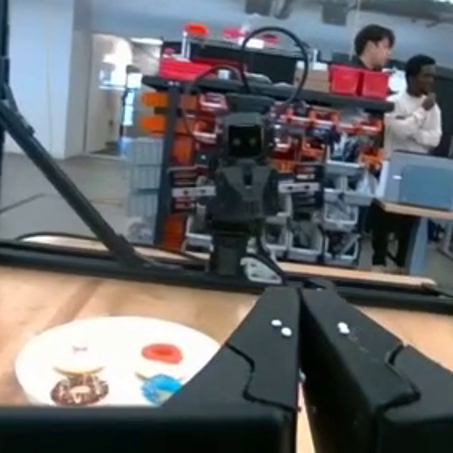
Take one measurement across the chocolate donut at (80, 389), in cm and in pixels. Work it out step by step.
Physical size ≈ 4.6 cm
Opposite edges: (52, 390), (108, 390)
Apparent size = 108 - 52 = 56 px
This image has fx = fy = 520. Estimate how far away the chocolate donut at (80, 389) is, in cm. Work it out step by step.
Depth = focal length · physical size / apparent size = 520 · 4.6 / 56 = 42.7 cm
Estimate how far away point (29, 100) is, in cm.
493.8
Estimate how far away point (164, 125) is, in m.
2.560
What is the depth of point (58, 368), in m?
0.467
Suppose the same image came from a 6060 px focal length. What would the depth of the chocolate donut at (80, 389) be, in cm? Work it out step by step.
Depth = focal length · physical size / apparent size = 6060 · 4.6 / 56 = 497.8 cm
